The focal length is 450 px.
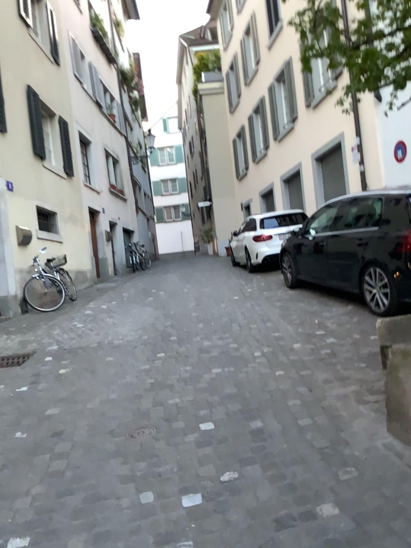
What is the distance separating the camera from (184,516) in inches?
76.5

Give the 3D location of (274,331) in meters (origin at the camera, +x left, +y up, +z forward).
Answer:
(-0.70, -0.64, 4.56)

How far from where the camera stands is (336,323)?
4.49 metres

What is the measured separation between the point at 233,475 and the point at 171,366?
5.95 feet

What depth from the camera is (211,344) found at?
174 inches

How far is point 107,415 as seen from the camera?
306cm

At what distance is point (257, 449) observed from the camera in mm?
2373

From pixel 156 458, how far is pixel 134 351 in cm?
215

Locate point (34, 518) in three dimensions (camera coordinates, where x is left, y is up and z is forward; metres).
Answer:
(0.77, -1.14, 2.07)

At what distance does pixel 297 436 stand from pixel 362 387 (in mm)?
736

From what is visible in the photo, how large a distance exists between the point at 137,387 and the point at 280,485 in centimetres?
169

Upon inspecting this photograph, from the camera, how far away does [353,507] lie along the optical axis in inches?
73.1

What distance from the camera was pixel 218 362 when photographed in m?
3.89

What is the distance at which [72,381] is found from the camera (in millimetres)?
3807

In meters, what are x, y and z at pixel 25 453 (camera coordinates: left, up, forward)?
(1.05, -1.09, 2.66)

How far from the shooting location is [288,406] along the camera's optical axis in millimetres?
2824

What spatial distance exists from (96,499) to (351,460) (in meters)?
1.22
